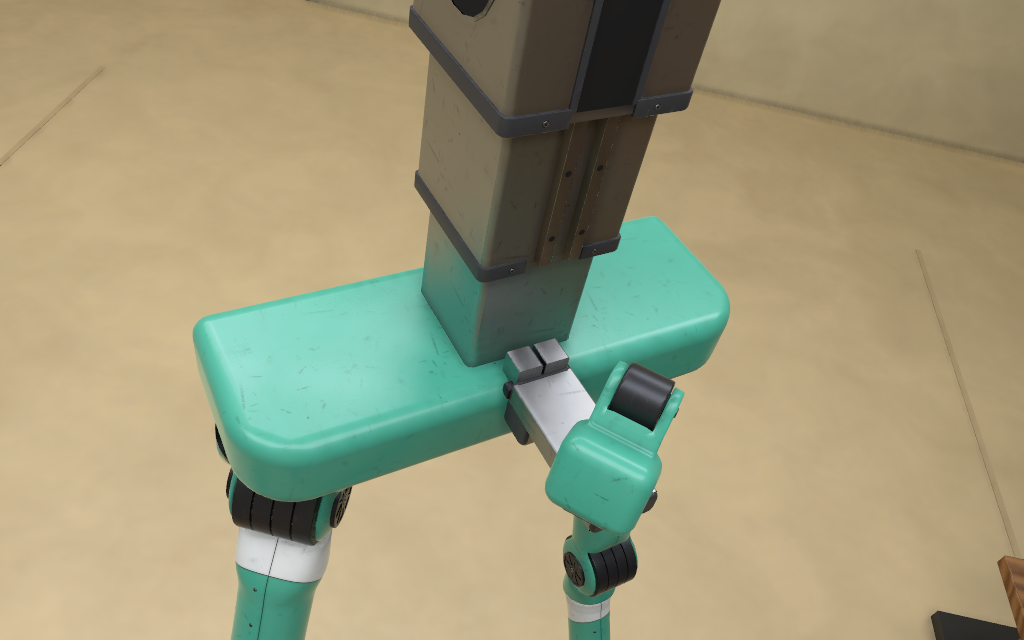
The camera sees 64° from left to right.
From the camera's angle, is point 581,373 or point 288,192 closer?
point 581,373

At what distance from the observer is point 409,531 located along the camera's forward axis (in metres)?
2.340

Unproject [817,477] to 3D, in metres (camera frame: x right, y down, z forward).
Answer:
(1.016, 0.524, 2.719)

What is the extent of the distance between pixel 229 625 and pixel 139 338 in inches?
41.43

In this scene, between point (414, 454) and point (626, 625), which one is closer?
point (414, 454)

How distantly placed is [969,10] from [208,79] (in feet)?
12.004

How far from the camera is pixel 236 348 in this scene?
2.277ft

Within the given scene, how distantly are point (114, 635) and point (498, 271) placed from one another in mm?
1880

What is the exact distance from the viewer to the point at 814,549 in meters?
2.519

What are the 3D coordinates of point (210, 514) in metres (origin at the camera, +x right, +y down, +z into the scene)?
(-0.840, 0.542, 2.278)

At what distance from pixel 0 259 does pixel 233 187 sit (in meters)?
0.855

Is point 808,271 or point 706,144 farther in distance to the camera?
point 706,144

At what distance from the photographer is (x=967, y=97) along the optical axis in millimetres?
4285

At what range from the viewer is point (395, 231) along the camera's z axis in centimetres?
324.2

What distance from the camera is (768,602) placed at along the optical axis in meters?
2.367

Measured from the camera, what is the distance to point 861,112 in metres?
4.429

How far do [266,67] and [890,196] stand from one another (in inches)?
122.13

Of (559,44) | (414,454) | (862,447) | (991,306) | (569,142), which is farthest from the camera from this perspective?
(991,306)

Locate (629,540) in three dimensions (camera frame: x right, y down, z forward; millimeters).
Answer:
(161, 302, 1121)

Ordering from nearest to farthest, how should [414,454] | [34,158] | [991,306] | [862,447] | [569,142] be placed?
[569,142], [414,454], [862,447], [34,158], [991,306]

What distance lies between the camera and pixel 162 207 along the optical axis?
3.121 meters

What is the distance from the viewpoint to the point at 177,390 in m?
2.549

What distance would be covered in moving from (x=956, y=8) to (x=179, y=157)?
368.7cm
